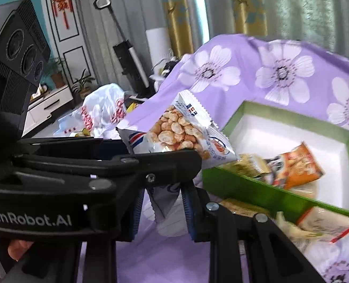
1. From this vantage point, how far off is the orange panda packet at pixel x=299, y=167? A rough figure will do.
7 in
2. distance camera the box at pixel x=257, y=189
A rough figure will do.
7 in
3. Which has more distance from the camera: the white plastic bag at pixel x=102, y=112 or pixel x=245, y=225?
The white plastic bag at pixel x=102, y=112
